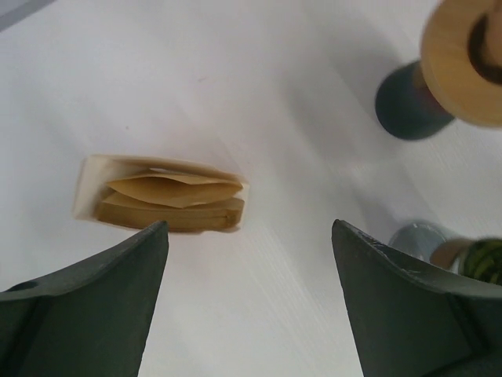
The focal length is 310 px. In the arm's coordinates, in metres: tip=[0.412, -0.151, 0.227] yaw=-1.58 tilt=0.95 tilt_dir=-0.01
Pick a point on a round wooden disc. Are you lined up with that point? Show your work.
Round wooden disc: pixel (463, 92)
Going straight down, the gripper lands at: (252, 218)
Error right in the picture ≈ 0.162 m
Error up in the picture ≈ 0.096 m
Picture right, in the arm's axes = (cos(yaw), sin(yaw)) = (cos(-1.58), sin(-1.58)) = (-0.009, -1.000)
Picture up, in the arm's axes = (-sin(yaw), cos(yaw)) = (1.000, -0.009)
Move = error right · picture right + error up · picture up = 0.162 · (-0.009, -1.000) + 0.096 · (1.000, -0.009) = (0.095, -0.163) m
Target = tip + move = (0.412, -0.151) + (0.095, -0.163) = (0.507, -0.314) m
Distance to move = √(0.095² + (-0.163)²) = 0.189 m
Lined up (within 0.02 m)? 0.189 ≥ 0.02, so no
